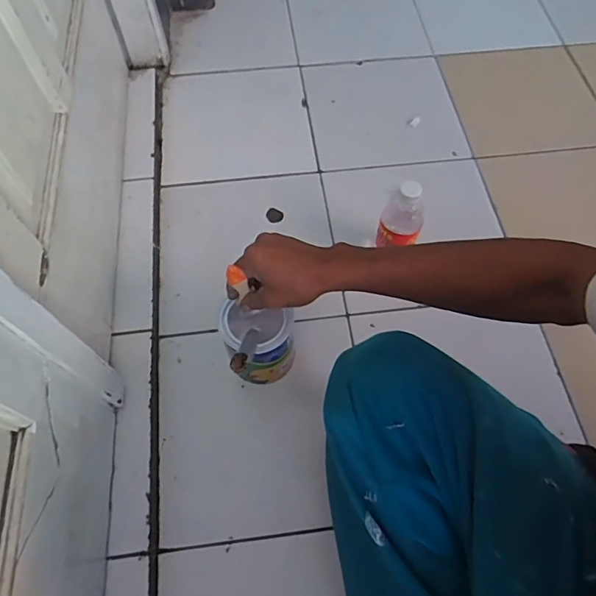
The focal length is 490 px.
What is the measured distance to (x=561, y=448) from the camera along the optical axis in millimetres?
526

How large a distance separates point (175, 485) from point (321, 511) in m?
0.20

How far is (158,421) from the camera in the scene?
2.292 feet

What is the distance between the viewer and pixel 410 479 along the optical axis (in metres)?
0.45

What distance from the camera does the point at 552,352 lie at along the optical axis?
757 mm

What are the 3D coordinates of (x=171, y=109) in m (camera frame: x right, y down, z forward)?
(-0.266, -0.396, 1.026)

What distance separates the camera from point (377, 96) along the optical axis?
3.304ft

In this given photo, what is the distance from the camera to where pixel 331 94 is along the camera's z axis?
3.353 ft

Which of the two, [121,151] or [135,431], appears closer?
[135,431]

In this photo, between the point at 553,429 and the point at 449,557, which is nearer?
the point at 449,557

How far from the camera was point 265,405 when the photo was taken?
72.9 cm

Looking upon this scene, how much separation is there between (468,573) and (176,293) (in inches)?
22.43

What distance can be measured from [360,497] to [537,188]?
2.455 feet

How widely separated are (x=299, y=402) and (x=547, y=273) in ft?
1.31

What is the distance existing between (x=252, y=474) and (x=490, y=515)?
1.107ft

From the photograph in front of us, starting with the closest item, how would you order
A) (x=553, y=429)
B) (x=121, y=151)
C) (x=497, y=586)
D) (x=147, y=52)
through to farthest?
(x=497, y=586)
(x=553, y=429)
(x=121, y=151)
(x=147, y=52)

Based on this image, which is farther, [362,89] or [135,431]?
[362,89]

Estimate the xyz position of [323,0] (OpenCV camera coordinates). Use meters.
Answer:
(0.064, -0.749, 1.230)

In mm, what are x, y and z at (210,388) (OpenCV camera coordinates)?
(-133, 136, 736)

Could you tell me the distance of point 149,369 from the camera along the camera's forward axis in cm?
72.0

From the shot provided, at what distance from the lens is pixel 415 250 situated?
0.52 metres

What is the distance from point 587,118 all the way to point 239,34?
83.4 centimetres

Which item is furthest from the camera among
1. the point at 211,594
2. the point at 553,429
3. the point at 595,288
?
the point at 553,429
